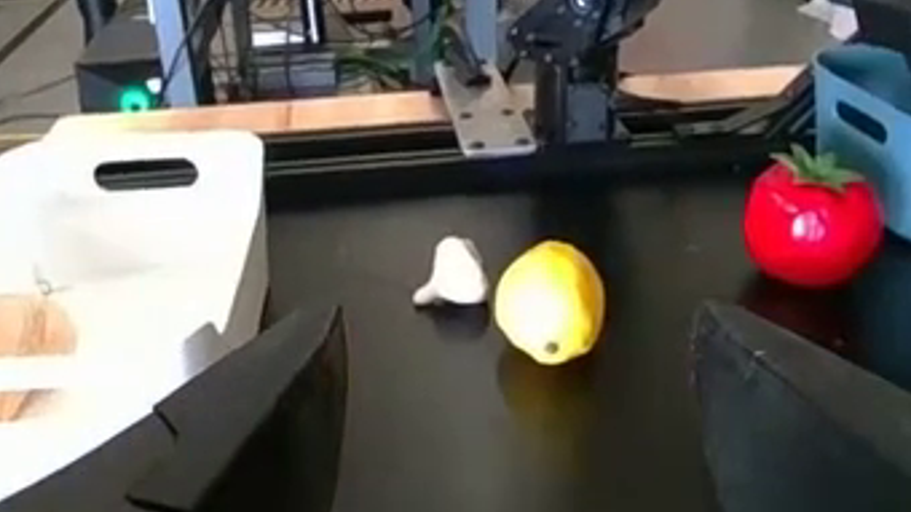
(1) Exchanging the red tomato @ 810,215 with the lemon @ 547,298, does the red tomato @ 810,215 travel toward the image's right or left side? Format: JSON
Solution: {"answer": "left"}
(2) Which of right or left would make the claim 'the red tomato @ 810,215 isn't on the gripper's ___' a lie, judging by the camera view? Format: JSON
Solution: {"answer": "right"}
